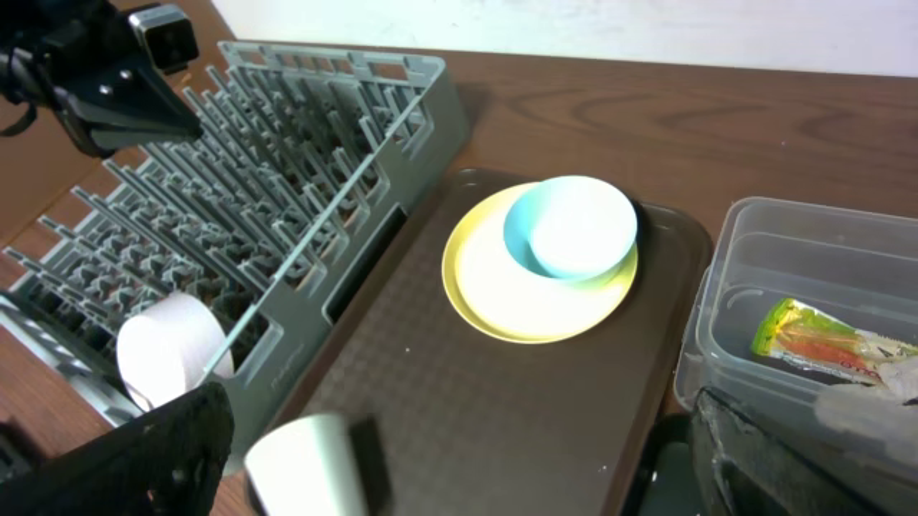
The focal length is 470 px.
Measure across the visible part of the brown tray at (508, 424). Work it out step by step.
Actual size ≈ 30.3 cm
Opposite edges: (354, 297), (657, 408)
Apparent size = √((657 - 354)² + (408 - 297)²) = 323 px
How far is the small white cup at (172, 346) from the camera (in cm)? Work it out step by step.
Actual size ≈ 9.7 cm
Opposite edges: (122, 375), (217, 321)
Apparent size = √((217 - 122)² + (375 - 321)²) = 109 px
Distance from the camera = focal length × actual size / apparent size = 470 × 9.7 / 109 = 41.8 cm
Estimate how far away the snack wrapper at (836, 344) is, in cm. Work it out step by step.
Actual size ≈ 3.8 cm
Opposite edges: (827, 373), (843, 323)
Apparent size = √((843 - 827)² + (373 - 323)²) = 52 px
Distance from the camera = focal length × actual size / apparent size = 470 × 3.8 / 52 = 34.3 cm
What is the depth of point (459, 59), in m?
0.71
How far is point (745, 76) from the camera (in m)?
0.53
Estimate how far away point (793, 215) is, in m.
0.32
